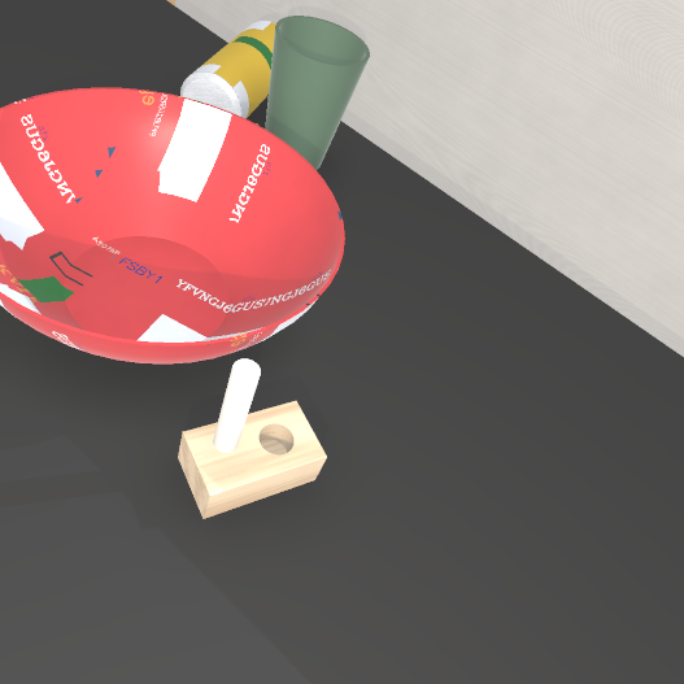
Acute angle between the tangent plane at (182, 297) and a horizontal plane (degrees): 0
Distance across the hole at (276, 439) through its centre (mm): 19
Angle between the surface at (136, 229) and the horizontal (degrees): 42
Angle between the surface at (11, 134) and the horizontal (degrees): 65
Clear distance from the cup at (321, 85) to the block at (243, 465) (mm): 244
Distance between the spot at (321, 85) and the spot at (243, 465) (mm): 291
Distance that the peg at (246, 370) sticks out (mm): 59
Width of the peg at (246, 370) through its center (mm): 13
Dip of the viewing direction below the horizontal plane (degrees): 46
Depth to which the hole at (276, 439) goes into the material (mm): 15
